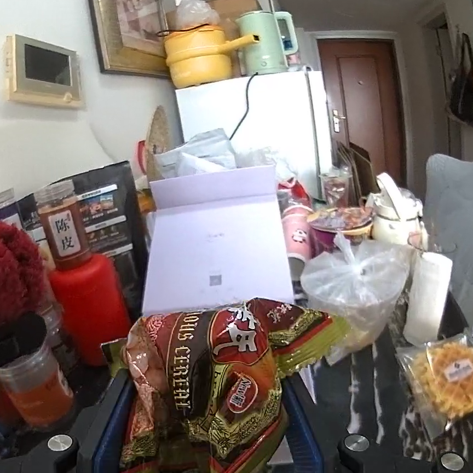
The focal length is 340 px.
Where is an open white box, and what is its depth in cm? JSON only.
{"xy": [215, 247], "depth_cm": 53.4}
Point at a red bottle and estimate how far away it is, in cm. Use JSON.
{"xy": [89, 302], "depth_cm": 44.0}
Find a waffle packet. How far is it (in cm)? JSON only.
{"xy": [454, 379], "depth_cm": 27.6}
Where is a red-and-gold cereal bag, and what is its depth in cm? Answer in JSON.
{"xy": [205, 396], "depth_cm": 8.5}
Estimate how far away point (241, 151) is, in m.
1.075
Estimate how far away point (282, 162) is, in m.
0.833
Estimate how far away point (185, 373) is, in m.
0.089
